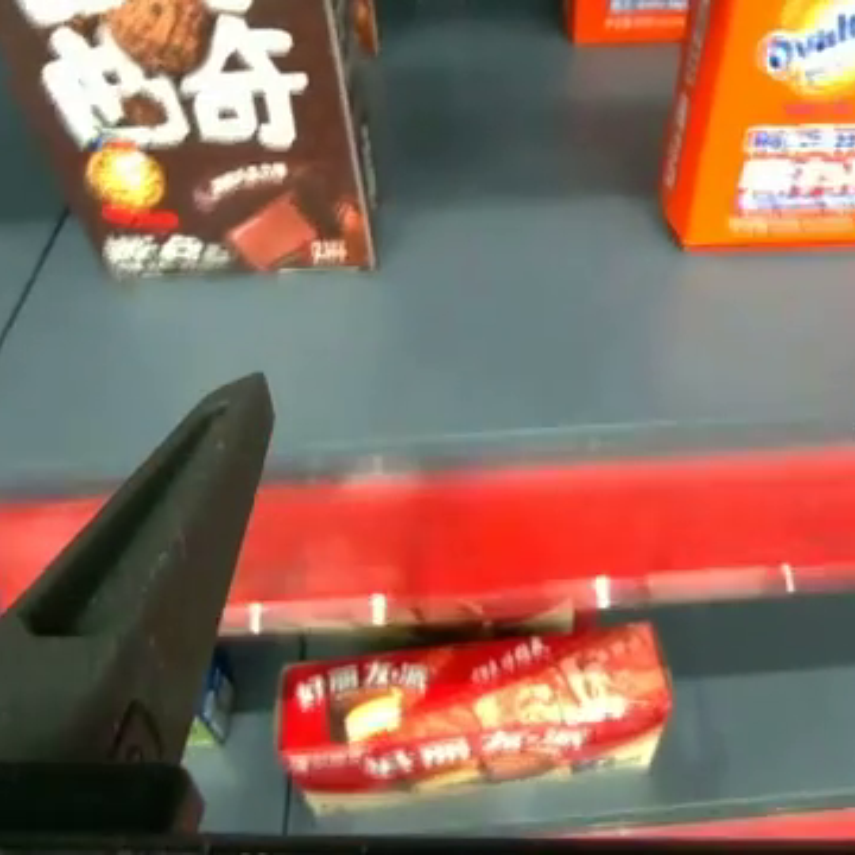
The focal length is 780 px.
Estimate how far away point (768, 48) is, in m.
0.218
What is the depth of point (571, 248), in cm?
27.5
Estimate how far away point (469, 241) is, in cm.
28.0
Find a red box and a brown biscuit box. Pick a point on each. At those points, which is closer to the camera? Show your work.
Red box: pixel (412, 723), depth: about 46.1 cm
Brown biscuit box: pixel (191, 96), depth: about 22.9 cm
Depths: 22.9 < 46.1
Closer: brown biscuit box
